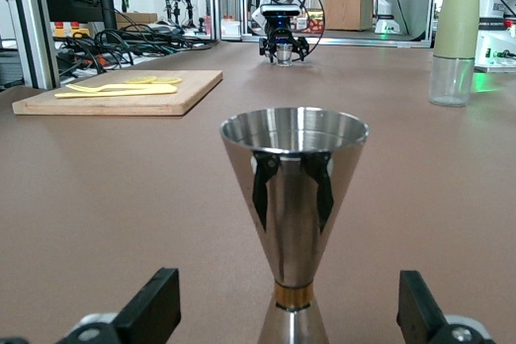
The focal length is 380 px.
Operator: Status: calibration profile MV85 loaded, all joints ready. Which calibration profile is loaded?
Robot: MV85
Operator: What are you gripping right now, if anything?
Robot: Nothing
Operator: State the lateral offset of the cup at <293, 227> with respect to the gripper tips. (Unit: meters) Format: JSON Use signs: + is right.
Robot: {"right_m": 0.004}
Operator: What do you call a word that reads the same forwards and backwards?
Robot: A palindrome
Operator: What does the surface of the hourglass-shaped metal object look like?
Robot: It is smooth and shiny, with dark reflections and a copper-coloured band at its narrow waist.
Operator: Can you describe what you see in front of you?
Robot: A shiny metal jigger stands on a brown tabletop between two black gripper fingers, with yellow utensils on a wooden board, a green-topped clear container and other equipment behind it.
